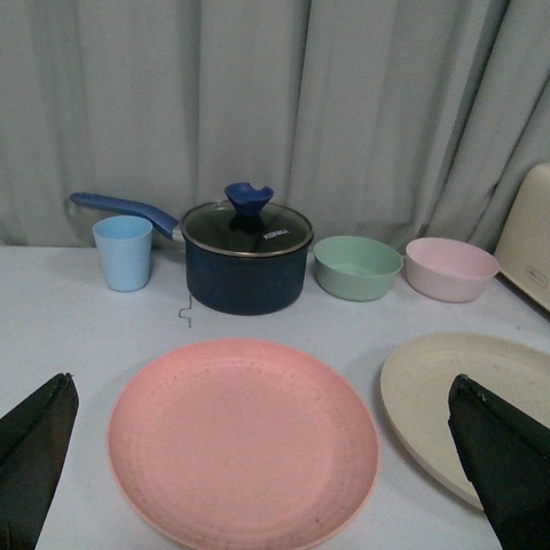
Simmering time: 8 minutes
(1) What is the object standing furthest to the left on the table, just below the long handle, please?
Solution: A light blue cup
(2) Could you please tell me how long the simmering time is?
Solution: The simmering time is 8 minutes.
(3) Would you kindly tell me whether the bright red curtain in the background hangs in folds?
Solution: The curtain does hang in folds, but it is grey rather than bright red.
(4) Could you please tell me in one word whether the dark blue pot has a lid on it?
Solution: Yes
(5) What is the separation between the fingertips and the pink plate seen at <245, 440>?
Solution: Roughly 33.2 cm
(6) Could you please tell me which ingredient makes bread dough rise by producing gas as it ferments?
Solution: Yeast
